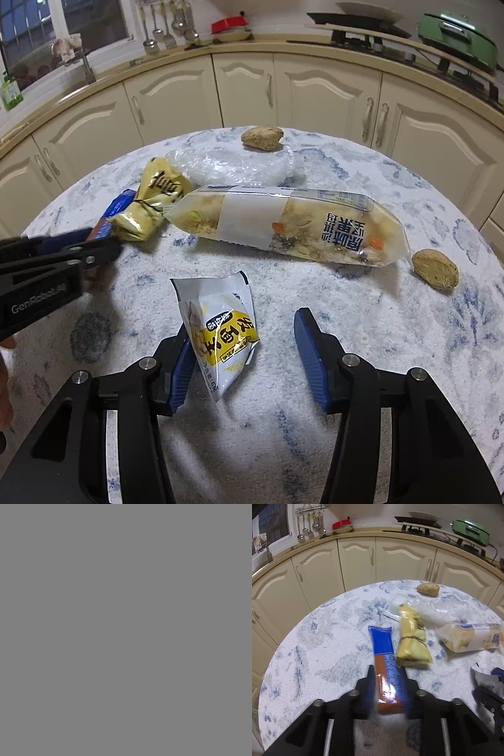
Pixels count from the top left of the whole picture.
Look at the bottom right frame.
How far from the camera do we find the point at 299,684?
0.120 meters

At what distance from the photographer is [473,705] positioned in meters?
0.092

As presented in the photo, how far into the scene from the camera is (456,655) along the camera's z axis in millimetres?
139

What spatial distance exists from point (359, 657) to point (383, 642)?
1.38 inches

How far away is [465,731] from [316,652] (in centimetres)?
18.0

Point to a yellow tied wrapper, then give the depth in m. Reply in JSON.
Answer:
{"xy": [411, 639], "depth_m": 0.132}

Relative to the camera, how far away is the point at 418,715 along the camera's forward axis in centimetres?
6.0

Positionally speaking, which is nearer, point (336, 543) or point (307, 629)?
point (307, 629)

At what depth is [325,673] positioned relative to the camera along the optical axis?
131 mm

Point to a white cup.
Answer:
[398,601]

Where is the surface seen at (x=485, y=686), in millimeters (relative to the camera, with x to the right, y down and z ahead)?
(125, 63, 89)

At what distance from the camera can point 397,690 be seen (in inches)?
3.83

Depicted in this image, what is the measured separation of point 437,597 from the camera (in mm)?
223

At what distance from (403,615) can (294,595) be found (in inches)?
37.20

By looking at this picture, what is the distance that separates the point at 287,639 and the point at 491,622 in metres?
0.407

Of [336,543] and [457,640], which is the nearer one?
[457,640]

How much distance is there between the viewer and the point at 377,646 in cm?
13.8

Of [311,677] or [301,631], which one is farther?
[301,631]

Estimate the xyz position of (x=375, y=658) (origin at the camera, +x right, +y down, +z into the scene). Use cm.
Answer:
(-0.3, 3.0, 12.7)
